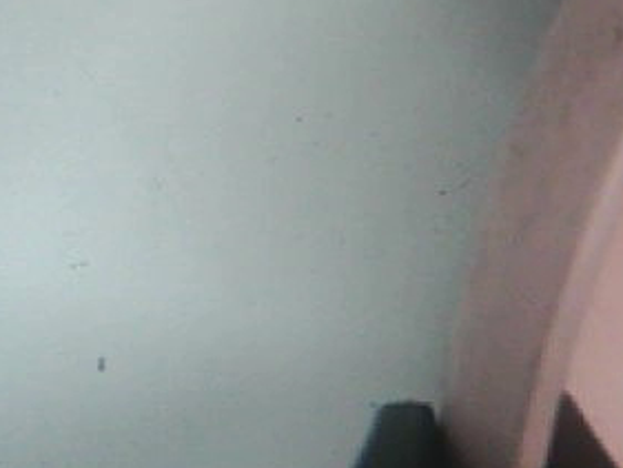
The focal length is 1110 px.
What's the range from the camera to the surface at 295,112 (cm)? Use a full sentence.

The surface at 295,112 appears at a camera distance of 21.4 centimeters.

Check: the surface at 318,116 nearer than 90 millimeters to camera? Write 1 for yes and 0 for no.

0

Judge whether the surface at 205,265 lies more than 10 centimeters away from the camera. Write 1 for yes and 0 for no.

1

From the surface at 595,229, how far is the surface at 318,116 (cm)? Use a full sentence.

In the real scene, the surface at 595,229 and the surface at 318,116 are separated by 13.6 centimeters, point to point.

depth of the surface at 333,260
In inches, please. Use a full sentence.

The surface at 333,260 lies at roughly 8.9 inches from the camera.

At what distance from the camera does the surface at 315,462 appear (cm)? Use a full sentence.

From the lens, the surface at 315,462 is about 23.4 centimeters away.

